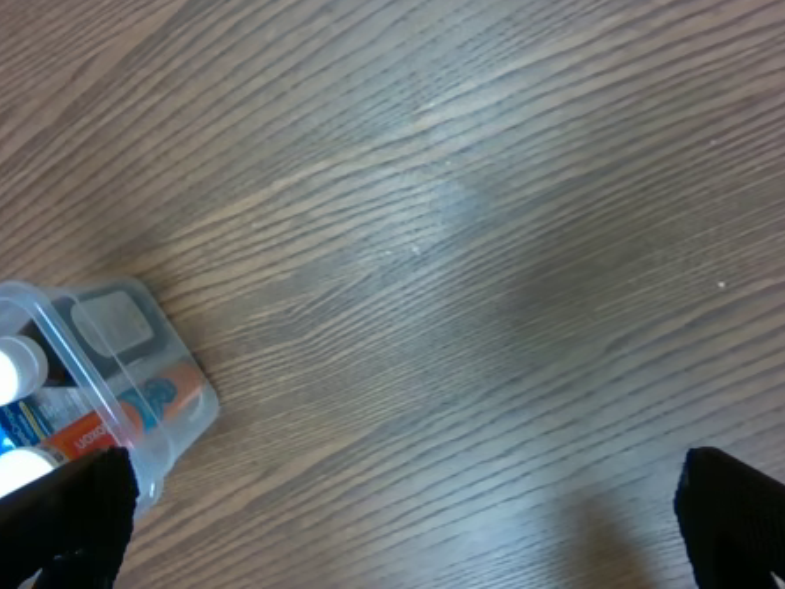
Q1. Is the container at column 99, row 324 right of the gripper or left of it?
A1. left

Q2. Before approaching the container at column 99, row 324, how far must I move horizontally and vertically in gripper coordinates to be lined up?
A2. left: 16.4 cm, then down: 8.4 cm

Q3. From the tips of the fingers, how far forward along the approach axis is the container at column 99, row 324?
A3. 19.7 cm

